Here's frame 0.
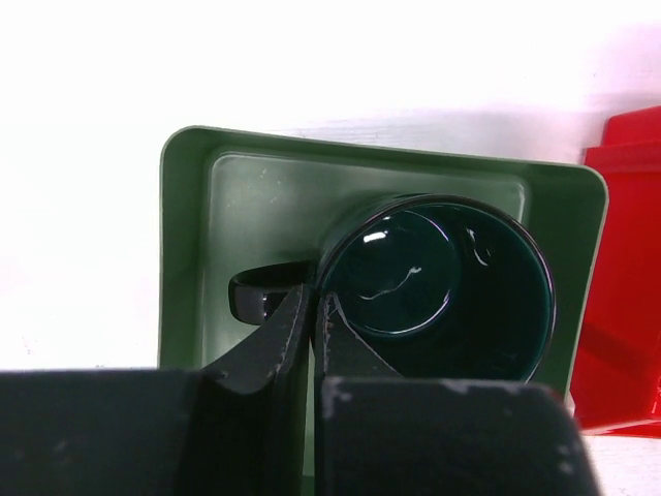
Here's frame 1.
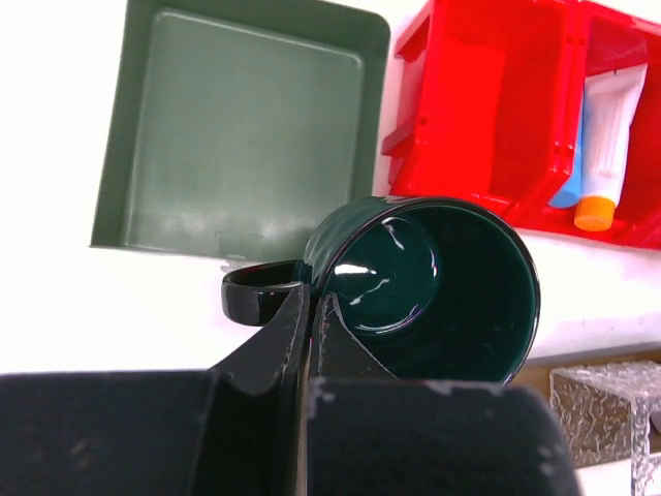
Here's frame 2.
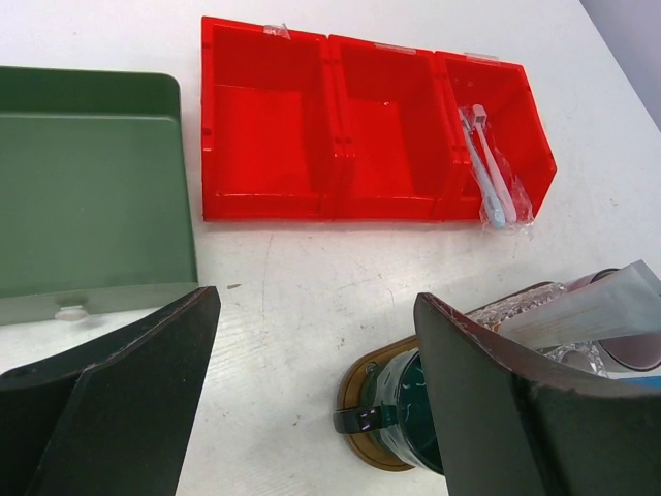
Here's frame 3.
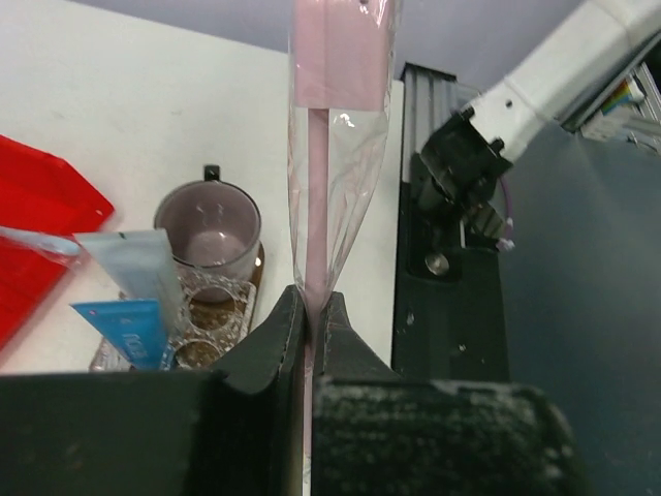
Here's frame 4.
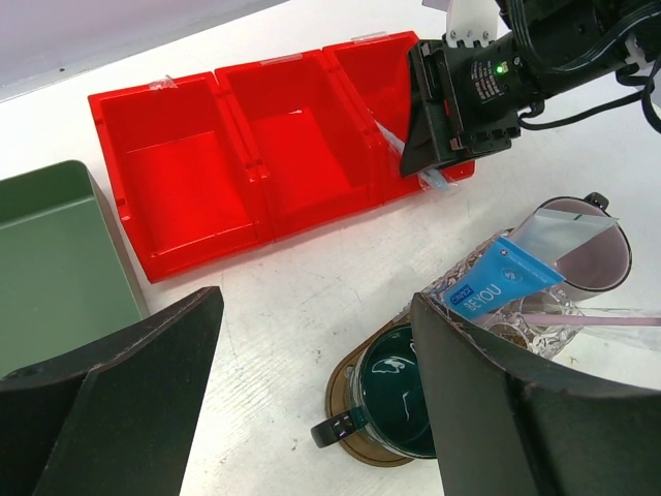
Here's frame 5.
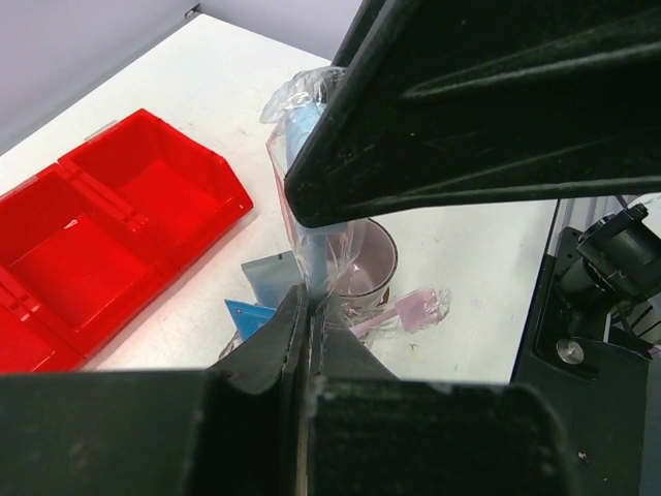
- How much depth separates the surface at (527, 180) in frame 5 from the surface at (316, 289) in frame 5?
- 0.047 m behind.
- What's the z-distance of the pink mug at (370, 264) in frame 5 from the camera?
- Approximately 0.425 m.
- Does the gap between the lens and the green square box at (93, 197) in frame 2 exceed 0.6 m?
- No.
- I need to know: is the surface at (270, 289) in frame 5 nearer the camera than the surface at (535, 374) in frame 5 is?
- Yes.
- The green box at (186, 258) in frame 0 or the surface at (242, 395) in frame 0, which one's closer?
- Going with the surface at (242, 395) in frame 0.
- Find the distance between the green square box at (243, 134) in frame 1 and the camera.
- About 0.331 m from the camera.
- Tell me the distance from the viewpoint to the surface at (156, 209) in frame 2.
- The depth is 0.373 m.
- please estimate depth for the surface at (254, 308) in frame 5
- 0.261 m from the camera.
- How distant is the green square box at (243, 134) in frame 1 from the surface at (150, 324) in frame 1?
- 0.169 m
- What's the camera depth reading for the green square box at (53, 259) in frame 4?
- About 0.384 m.
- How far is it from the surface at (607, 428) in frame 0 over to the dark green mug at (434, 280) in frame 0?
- ~0.104 m
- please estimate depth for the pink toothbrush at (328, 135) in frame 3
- Maybe 0.101 m.
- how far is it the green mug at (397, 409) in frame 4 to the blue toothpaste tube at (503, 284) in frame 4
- It's about 0.142 m.
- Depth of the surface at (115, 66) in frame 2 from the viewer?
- That's 0.411 m.
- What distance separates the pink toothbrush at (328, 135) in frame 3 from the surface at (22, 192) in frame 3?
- roughly 0.485 m
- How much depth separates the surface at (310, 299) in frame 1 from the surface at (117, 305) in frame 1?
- Estimated 0.182 m.
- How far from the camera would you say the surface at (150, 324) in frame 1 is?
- I'd say 0.318 m.
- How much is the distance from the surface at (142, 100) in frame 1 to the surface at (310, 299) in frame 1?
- Looks like 0.265 m.
